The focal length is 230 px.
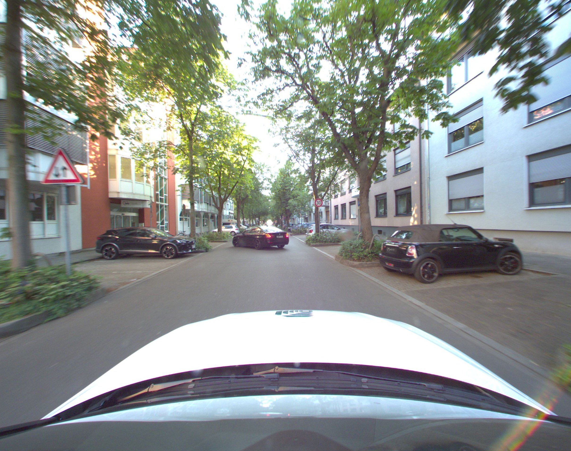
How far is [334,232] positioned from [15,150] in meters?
17.0

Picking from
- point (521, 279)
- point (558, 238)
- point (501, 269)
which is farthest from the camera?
point (558, 238)

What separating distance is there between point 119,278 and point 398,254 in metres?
8.26

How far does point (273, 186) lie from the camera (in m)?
41.9

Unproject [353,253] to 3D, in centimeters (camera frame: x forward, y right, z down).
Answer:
(830, 250, 100)

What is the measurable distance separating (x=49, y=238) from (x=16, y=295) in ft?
31.1

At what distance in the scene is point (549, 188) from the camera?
7.61 meters

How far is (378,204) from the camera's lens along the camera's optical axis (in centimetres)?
2001

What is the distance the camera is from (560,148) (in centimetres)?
715

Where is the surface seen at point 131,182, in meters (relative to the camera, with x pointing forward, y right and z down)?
(16.24, -10.74, -2.99)

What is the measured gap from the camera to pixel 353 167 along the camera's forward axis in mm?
8736

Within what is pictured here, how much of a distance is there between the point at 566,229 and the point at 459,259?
15.7 feet

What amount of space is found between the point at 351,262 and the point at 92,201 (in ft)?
50.8

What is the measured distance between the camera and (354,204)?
25.6m

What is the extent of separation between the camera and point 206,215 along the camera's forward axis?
3916cm

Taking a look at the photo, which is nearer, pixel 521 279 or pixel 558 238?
pixel 521 279

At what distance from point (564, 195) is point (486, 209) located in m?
2.57

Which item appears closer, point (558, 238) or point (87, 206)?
point (558, 238)

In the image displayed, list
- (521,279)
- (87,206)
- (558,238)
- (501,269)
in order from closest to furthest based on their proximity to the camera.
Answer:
1. (521,279)
2. (501,269)
3. (558,238)
4. (87,206)

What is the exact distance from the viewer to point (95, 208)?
47.0 feet

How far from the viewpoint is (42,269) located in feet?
15.3

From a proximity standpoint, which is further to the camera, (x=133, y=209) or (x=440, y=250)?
(x=133, y=209)

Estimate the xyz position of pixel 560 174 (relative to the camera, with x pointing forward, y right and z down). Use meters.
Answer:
(7.20, 8.99, -1.65)
